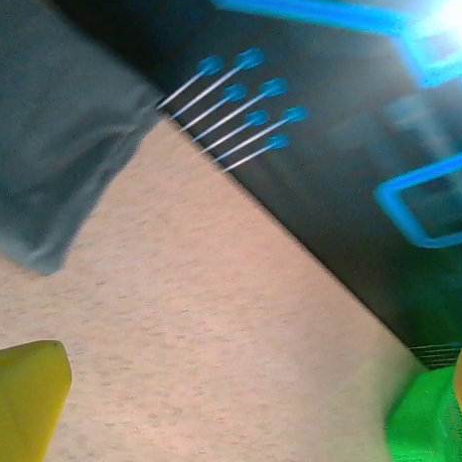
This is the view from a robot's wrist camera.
fingertip plane to the folded grey t-shirt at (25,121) (millimeters) ... 229
the folded grey t-shirt offset from gripper (L/R) (millimeters; positive means right) ... -182
